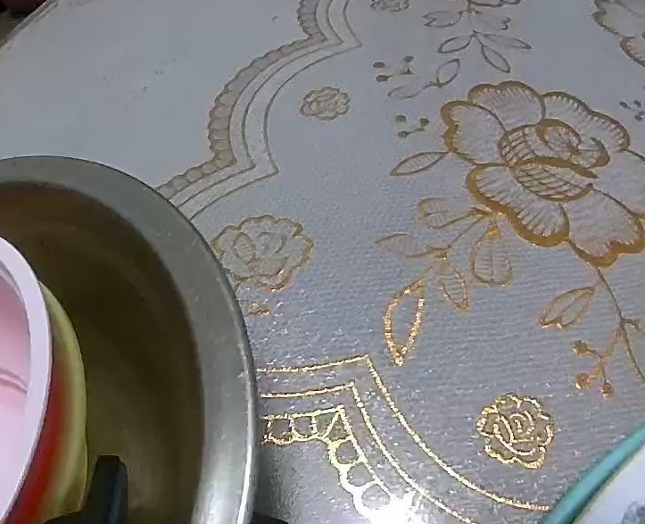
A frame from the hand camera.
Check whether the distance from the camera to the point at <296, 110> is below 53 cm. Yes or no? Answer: yes
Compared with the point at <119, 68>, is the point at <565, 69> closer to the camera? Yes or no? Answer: yes
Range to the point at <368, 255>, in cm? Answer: 17.4 cm
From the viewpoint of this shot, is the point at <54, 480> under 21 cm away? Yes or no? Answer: yes
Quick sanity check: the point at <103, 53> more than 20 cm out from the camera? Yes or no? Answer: yes
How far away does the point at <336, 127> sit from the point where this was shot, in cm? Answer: 21.1 cm
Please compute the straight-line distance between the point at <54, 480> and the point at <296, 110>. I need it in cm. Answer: 17.3 cm
